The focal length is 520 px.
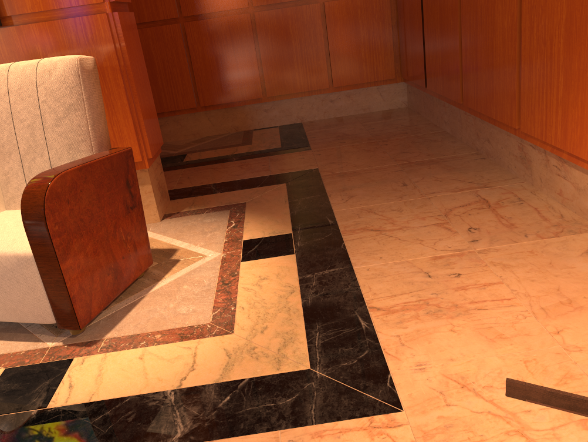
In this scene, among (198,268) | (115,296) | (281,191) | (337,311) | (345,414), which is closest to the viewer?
(345,414)

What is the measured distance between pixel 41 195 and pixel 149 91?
1.37 metres

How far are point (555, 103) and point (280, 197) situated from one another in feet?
4.96

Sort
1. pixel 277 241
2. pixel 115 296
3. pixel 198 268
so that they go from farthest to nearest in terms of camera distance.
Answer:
pixel 277 241
pixel 198 268
pixel 115 296

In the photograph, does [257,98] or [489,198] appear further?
[257,98]

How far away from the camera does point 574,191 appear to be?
2297mm

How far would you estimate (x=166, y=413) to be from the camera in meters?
1.49

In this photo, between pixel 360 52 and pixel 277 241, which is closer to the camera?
pixel 277 241

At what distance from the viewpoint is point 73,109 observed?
206 centimetres

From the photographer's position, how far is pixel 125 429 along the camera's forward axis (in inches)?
57.4

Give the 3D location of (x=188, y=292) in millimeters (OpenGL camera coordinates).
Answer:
(-429, -290, -2133)

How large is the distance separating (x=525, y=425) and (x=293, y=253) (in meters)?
1.25

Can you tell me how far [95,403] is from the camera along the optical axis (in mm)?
1576

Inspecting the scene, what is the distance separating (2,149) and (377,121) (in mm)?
3143

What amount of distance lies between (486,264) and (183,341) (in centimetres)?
117

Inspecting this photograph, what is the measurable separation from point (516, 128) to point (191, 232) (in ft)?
5.78

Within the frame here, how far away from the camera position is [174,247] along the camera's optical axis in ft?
8.46

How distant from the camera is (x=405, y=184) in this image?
2.97 meters

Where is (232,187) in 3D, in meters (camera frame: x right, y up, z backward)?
(-0.40, 0.21, -3.36)

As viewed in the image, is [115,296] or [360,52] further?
[360,52]

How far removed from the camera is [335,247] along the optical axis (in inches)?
91.7

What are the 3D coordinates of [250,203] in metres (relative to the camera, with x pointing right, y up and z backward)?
(-0.25, 0.11, -3.03)

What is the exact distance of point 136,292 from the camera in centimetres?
220
